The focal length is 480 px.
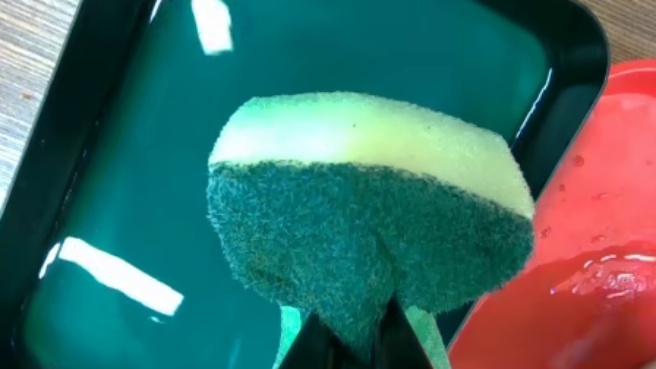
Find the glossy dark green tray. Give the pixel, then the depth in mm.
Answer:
(75, 84), 198 mm

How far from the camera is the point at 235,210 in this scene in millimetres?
81

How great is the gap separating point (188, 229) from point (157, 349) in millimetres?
66

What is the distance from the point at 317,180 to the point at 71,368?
239mm

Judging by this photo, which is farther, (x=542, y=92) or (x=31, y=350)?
(x=31, y=350)

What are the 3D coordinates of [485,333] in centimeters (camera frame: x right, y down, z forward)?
(8.0, 7.5, 23.9)

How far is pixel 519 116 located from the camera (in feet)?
0.69

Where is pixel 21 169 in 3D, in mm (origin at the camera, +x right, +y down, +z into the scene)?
(-122, -6, 197)

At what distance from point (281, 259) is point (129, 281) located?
0.18 meters

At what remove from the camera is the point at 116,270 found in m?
0.24

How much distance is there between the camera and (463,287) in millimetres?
87

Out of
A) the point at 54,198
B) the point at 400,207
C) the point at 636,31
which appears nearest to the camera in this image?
the point at 400,207

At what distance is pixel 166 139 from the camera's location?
0.734 ft

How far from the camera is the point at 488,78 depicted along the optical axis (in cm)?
20.8

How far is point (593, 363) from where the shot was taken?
23.9 centimetres

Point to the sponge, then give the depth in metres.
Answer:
[374, 215], 0.077 metres

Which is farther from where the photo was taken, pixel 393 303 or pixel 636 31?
pixel 636 31

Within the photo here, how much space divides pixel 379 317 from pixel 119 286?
0.645 ft

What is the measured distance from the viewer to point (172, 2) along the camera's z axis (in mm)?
208
